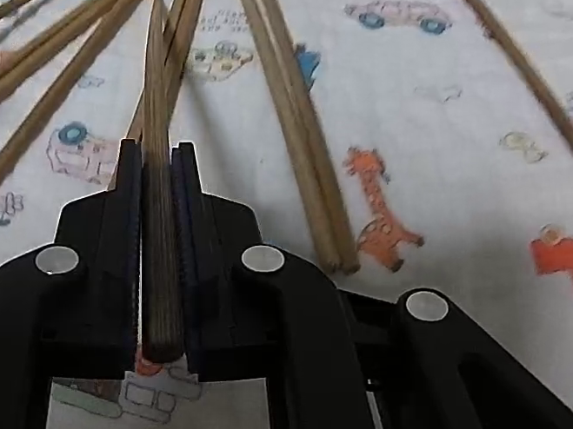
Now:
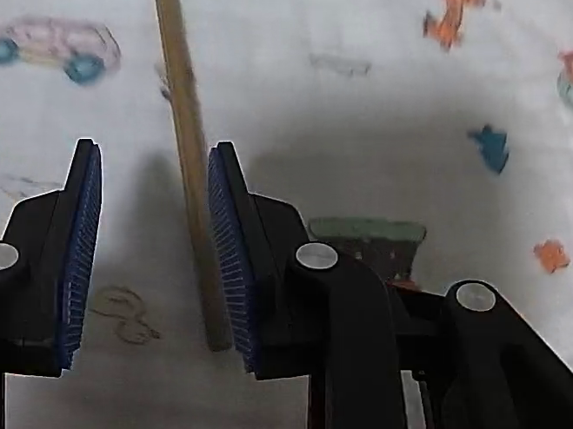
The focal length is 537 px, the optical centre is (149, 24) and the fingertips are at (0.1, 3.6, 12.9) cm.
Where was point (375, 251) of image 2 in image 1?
out of view
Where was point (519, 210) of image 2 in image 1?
out of view
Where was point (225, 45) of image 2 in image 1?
[504, 9]
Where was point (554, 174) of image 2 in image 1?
out of view
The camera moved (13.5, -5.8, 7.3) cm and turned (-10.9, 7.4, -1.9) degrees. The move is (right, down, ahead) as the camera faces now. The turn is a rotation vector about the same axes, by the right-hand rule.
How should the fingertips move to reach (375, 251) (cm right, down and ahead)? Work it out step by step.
Match in image 1: out of view, so can't triangulate
Estimated depth ≈ 13.4 cm
Right of the camera ≈ 6.5 cm
Down from the camera ≈ 6.5 cm
From the fingertips = (right, down, depth) - fingertips = (6.5, 6.5, 13.4) - (0.1, 3.6, 12.9) = (6.4, 2.9, 0.5) cm
Would closing now pinch that exact spot? no
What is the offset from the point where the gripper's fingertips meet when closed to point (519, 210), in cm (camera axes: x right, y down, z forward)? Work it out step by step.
Match in image 1: out of view, so can't triangulate
Estimated depth ≈ 13.5 cm
Right of the camera ≈ 12.0 cm
Down from the camera ≈ 6.0 cm
From the fingertips = (right, down, depth) - fingertips = (12.0, 6.0, 13.5) - (0.1, 3.6, 12.9) = (11.9, 2.4, 0.6) cm
Would closing now pinch that exact spot? no
